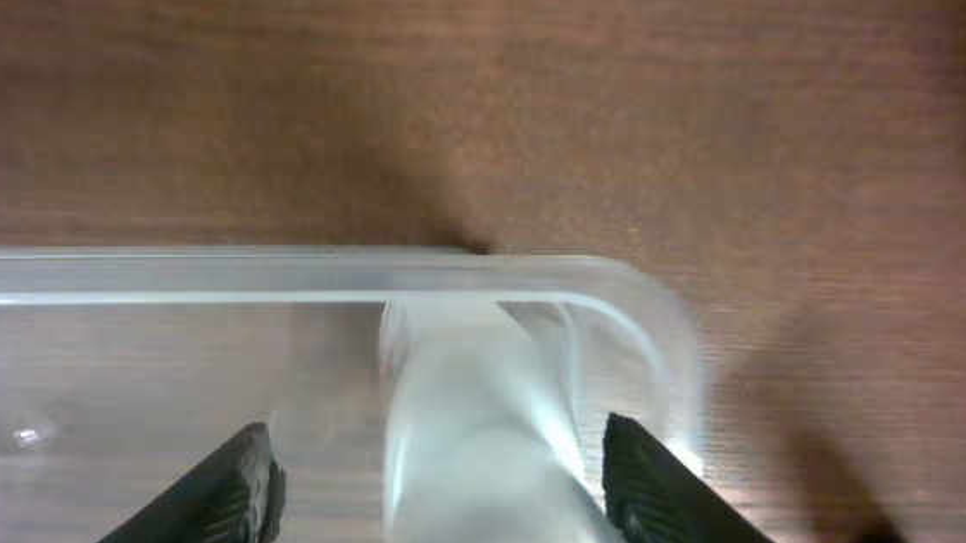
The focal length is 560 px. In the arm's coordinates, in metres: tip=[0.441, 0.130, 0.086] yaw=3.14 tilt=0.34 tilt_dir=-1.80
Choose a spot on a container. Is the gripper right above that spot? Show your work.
Container: pixel (73, 364)
Going straight down, the gripper lands at: (396, 332)
Offset right in the picture ≈ -0.104 m
Offset up in the picture ≈ -0.010 m
Picture right, in the arm's axes = (cos(yaw), sin(yaw)) = (cos(3.14), sin(3.14)) = (-1.000, 0.002)
Picture up, in the arm's axes = (-sin(yaw), cos(yaw)) = (-0.002, -1.000)
Move = offset right × picture right + offset up × picture up = -0.104 × (-1.000, 0.002) + (-0.010) × (-0.002, -1.000) = (0.104, 0.010) m
Target = tip + move = (0.441, 0.130) + (0.104, 0.010) = (0.545, 0.140) m
Length of the move = √(0.104² + 0.010²) = 0.104 m
Lined up (within 0.02 m)? 0.104 ≥ 0.02, so no
